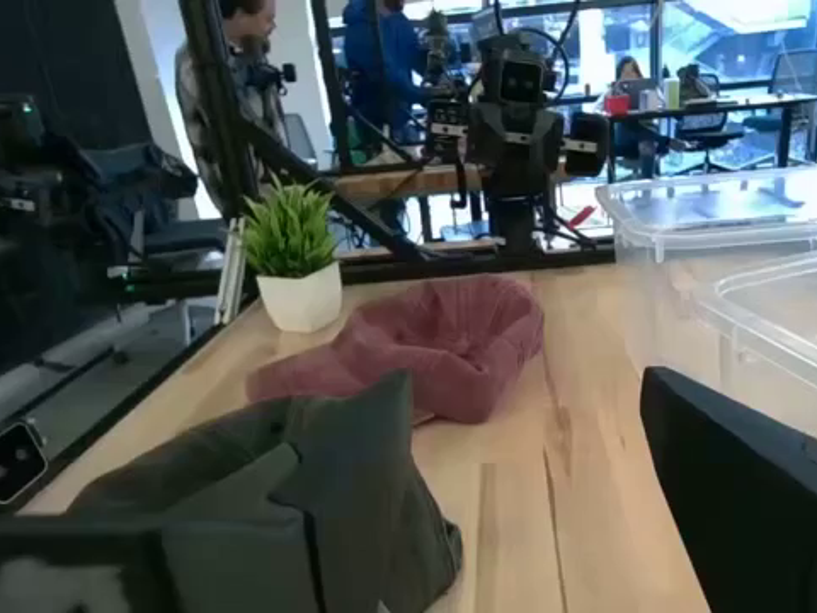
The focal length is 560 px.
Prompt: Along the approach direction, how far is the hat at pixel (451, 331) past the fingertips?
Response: For the fingertips to be even with the hat at pixel (451, 331), the arm must advance 39.9 cm.

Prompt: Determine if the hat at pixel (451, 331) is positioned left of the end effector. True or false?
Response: True

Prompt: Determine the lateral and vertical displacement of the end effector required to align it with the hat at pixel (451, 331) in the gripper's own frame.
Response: To center the hat at pixel (451, 331) on the tool axis, the gripper moves 4.5 cm to the left and 15.4 cm down.

